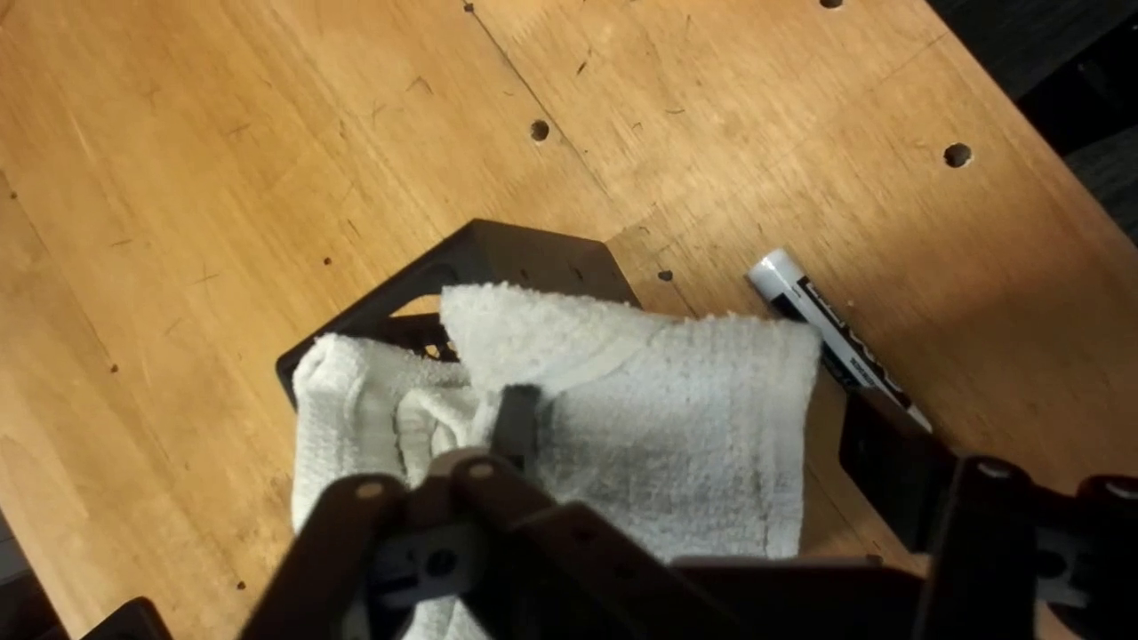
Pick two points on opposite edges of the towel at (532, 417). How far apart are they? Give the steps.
True size ≈ 13.7 cm
Edge pixels: (297, 398), (803, 440)
Size in pixels = √((803 - 297)² + (440 - 398)²) = 508 px
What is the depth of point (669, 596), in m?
0.078
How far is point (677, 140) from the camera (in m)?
0.284
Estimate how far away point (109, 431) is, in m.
0.403
